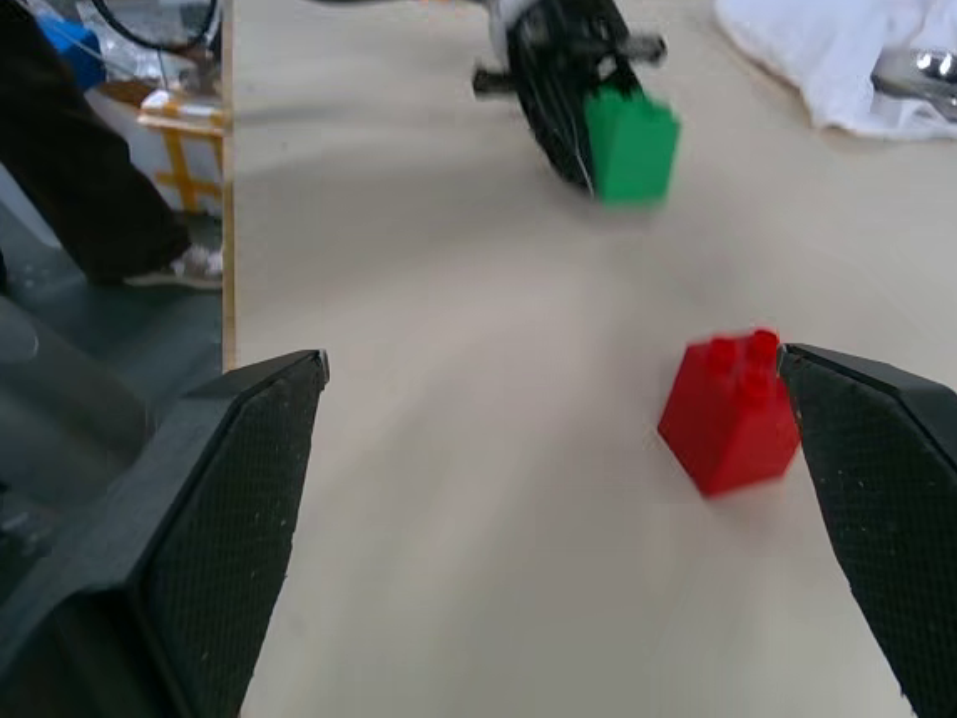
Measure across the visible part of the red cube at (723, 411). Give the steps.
Real size ≈ 4.8 cm
Endpoints: (708, 338), (740, 487)
Size in pixels = sqrt((740 - 708)^2 + (487 - 338)^2) = 152 px
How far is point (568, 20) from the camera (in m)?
0.298
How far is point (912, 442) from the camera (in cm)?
7.0
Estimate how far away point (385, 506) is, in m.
0.186
